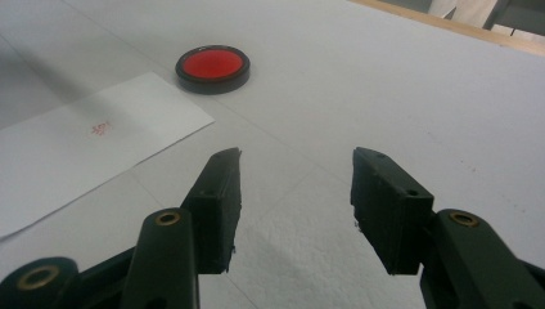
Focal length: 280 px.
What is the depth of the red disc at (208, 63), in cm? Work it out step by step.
True span: about 5.5 cm
Opposite edges: (183, 63), (242, 63)
Span in the image = 242 - 183 = 59 px
Distance = focal length * true span / span in the image = 280 * 5.5 / 59 = 26.1 cm
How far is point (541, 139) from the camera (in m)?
0.21
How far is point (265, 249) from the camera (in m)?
0.15
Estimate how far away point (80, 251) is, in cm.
14.8
